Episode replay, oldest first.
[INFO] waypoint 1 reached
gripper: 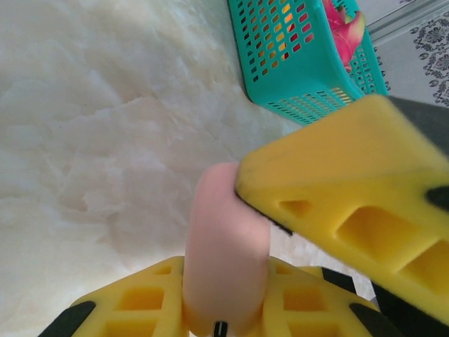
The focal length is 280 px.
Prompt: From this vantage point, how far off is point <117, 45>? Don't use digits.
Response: Seven inches.

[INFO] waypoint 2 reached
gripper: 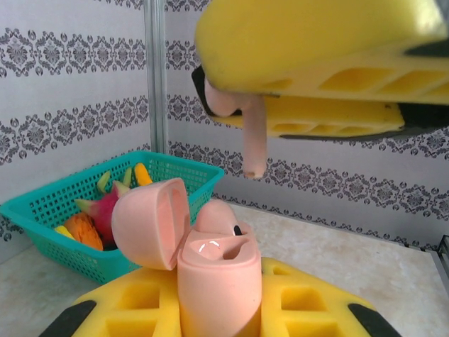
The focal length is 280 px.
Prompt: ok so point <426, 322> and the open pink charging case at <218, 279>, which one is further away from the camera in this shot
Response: Point <426, 322>.

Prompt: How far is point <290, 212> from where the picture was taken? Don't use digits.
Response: Twenty-nine inches.

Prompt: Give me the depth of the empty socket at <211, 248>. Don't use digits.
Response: Three inches.

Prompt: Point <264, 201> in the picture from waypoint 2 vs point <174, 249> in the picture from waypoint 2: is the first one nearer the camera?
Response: Nope.

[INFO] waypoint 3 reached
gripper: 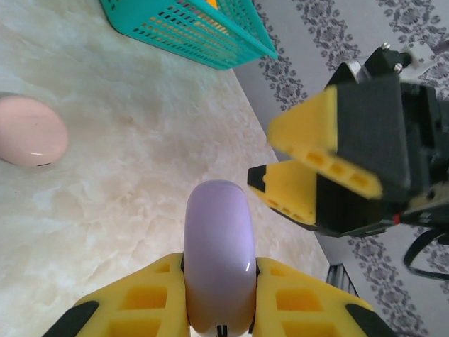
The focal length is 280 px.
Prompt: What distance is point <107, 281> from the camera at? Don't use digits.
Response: Eight inches.

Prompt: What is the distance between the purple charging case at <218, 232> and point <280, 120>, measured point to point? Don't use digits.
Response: Four inches.

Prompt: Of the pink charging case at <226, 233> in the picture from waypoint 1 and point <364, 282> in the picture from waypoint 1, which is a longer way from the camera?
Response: Point <364, 282> in the picture from waypoint 1.

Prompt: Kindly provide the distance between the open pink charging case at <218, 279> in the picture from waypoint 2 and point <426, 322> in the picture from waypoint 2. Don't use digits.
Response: Nineteen inches.

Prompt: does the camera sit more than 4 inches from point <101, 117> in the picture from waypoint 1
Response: Yep.

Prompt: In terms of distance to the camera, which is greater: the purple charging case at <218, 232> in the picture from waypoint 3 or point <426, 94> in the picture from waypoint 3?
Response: Point <426, 94> in the picture from waypoint 3.

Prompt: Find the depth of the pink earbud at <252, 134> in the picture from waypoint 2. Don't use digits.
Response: Three inches.

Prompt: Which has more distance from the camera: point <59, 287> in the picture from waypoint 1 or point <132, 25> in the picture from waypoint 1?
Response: Point <132, 25> in the picture from waypoint 1.

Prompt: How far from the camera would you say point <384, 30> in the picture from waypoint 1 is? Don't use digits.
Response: Twenty-three inches.

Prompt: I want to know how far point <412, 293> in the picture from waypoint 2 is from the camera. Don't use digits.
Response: Eighteen inches.

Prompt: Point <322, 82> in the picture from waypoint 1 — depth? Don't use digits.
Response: Ten inches.

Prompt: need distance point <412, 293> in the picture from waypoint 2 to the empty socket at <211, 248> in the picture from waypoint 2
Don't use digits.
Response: Twenty-one inches.

